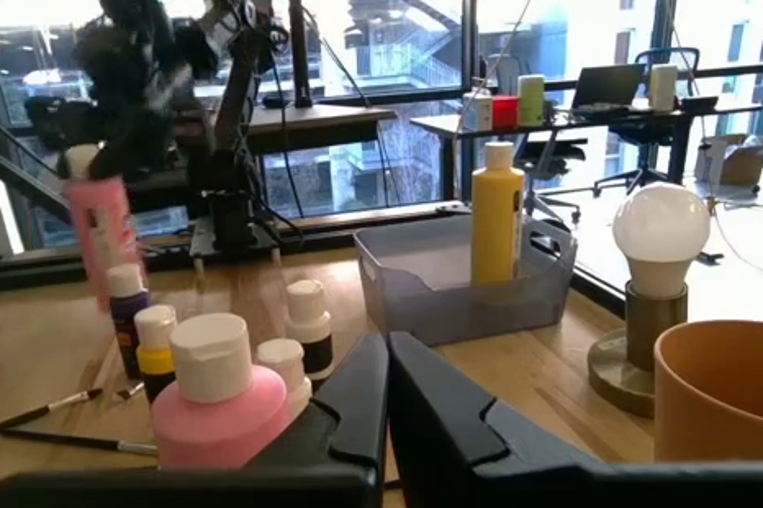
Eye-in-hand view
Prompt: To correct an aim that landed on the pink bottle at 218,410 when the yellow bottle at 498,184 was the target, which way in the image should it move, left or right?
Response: right

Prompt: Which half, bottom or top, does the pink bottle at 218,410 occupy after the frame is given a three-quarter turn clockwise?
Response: bottom

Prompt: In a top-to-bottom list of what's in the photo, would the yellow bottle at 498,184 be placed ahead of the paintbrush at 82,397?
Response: yes

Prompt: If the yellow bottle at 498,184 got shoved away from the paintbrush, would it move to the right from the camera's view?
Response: yes

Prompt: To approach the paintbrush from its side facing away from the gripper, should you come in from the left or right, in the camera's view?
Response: left

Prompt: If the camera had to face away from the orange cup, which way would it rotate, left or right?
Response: left

